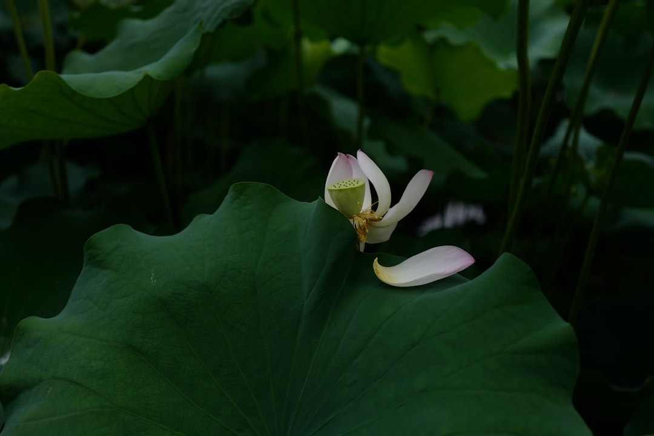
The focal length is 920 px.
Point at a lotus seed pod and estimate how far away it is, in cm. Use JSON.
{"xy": [348, 195], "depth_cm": 83.6}
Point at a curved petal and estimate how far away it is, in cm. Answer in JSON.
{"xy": [424, 267], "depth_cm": 81.5}
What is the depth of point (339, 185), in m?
0.836
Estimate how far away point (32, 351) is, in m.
0.828
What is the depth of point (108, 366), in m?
0.808
